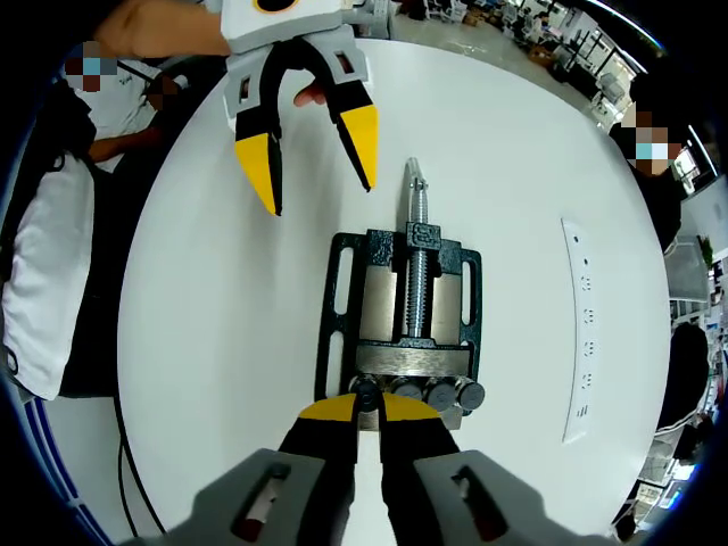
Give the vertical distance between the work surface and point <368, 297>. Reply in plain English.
Measured up from the work surface, point <368, 297> is at 2.4 centimetres.
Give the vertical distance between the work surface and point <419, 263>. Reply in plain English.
Measured up from the work surface, point <419, 263> is at 3.7 centimetres.
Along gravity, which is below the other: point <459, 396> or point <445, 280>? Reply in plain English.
Of point <459, 396> and point <445, 280>, point <445, 280> is lower.
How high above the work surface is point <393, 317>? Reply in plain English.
Measured up from the work surface, point <393, 317> is at 2.1 centimetres.
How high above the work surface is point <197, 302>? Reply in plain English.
Point <197, 302> is 0.0 centimetres above the work surface.
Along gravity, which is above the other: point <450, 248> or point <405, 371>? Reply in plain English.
Of point <450, 248> and point <405, 371>, point <405, 371> is higher.
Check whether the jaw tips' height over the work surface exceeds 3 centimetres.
yes
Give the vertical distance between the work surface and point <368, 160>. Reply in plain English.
Point <368, 160> is 9.8 centimetres above the work surface.
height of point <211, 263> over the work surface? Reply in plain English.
Point <211, 263> is 0.0 centimetres above the work surface.
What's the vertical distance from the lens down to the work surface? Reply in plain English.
The lens's height over the work surface is 19.9 centimetres.
